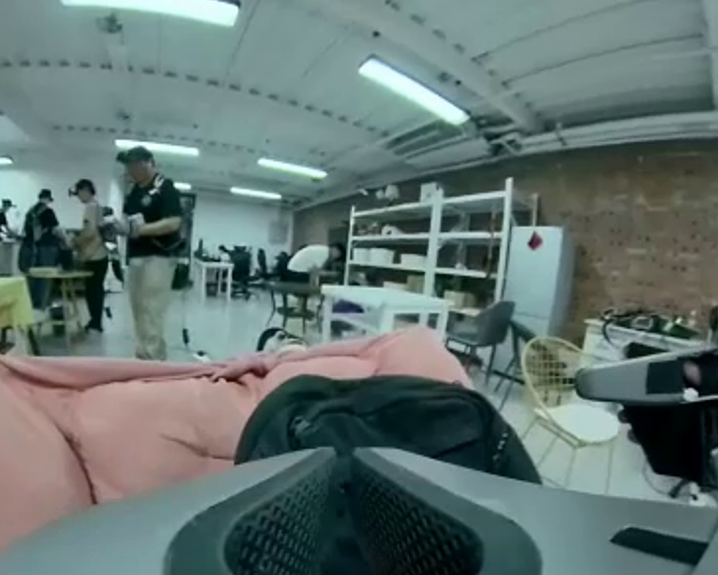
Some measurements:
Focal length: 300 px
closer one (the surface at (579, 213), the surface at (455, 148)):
The surface at (579, 213)
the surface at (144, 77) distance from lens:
8.4 ft
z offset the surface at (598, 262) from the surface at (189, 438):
8.2 ft
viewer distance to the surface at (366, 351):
1.5 ft
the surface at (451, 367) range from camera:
1.5 ft
